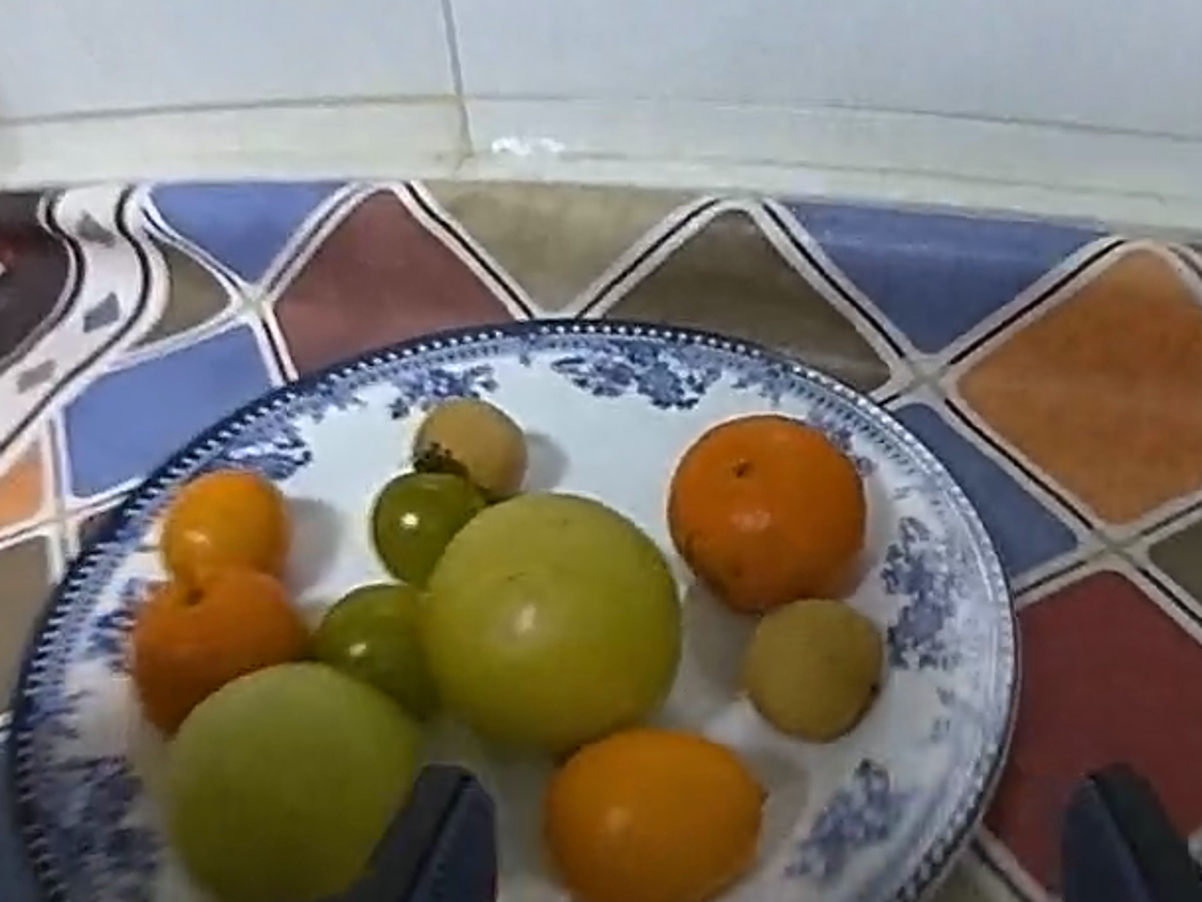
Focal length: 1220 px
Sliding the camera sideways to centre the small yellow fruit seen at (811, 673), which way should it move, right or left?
right
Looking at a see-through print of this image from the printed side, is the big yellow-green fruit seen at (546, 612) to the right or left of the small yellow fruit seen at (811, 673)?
left
